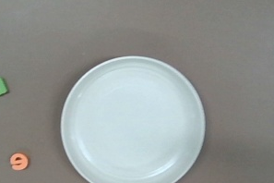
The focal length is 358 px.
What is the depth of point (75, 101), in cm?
49.7
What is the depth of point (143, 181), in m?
0.529
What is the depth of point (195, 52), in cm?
49.6
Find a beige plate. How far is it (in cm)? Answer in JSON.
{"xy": [133, 124], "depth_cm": 51.5}
